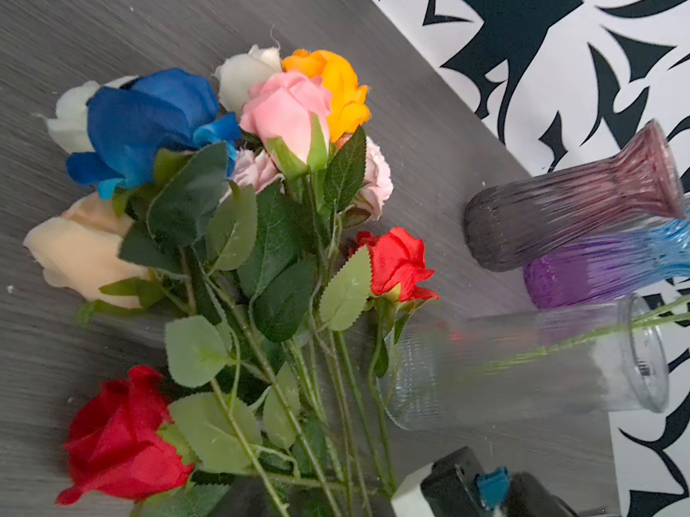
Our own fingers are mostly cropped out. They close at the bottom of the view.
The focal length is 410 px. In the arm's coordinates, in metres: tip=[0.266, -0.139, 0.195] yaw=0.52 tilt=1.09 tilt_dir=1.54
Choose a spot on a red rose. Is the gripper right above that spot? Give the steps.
Red rose: pixel (121, 461)
Spot straight below the gripper: (159, 477)
Gap right in the picture ≈ -0.017 m
Gap up in the picture ≈ 0.007 m
Picture right, in the arm's axes = (cos(yaw), sin(yaw)) = (cos(0.52), sin(0.52)) = (0.868, 0.497)
Picture up, in the arm's axes = (-sin(yaw), cos(yaw)) = (-0.497, 0.868)
Move = gap right × picture right + gap up × picture up = -0.017 × (0.868, 0.497) + 0.007 × (-0.497, 0.868) = (-0.018, -0.002) m
Target = tip + move = (0.266, -0.139) + (-0.018, -0.002) = (0.248, -0.141) m
Distance to move = √((-0.018)² + (-0.002)²) = 0.018 m
Lined up (within 0.02 m)? 0.018 < 0.02, so yes
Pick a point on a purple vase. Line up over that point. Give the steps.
Purple vase: pixel (526, 216)
Spot straight below the gripper: (159, 477)
Gap right in the picture ≈ 0.332 m
Gap up in the picture ≈ 0.238 m
Picture right, in the arm's axes = (cos(yaw), sin(yaw)) = (cos(0.52), sin(0.52)) = (0.868, 0.497)
Picture up, in the arm's axes = (-sin(yaw), cos(yaw)) = (-0.497, 0.868)
Move = gap right × picture right + gap up × picture up = 0.332 × (0.868, 0.497) + 0.238 × (-0.497, 0.868) = (0.170, 0.372) m
Target = tip + move = (0.266, -0.139) + (0.170, 0.372) = (0.436, 0.233) m
Distance to move = √(0.170² + 0.372²) = 0.409 m
Lined up before moving (within 0.02 m)? 0.409 ≥ 0.02, so no
